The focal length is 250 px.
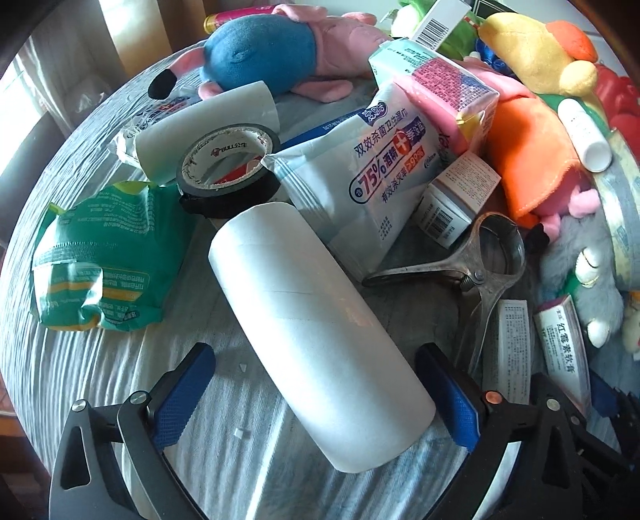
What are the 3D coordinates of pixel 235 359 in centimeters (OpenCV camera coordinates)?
(-3.8, 4.1, 10.8)

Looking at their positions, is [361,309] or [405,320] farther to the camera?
[405,320]

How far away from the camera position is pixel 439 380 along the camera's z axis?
0.083 m

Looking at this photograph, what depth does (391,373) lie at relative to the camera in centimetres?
7.0

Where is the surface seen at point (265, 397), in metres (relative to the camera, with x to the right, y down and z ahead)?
(-0.023, 0.057, 0.102)

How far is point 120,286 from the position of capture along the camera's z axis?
8.2cm

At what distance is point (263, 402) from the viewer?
101 mm

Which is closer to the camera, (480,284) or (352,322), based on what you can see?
(352,322)

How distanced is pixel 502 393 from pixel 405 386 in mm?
68

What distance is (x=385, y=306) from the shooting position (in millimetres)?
117

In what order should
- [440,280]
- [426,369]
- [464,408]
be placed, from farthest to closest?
[440,280]
[426,369]
[464,408]

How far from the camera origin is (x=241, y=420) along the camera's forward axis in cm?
9.7

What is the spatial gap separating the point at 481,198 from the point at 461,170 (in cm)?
2.1

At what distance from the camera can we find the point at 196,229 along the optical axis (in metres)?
0.134

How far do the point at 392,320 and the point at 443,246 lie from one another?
0.175 feet

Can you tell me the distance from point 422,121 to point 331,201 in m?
0.084

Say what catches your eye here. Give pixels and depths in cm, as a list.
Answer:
- white roll (315, 332): 7.2 cm

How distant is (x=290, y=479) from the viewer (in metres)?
0.086
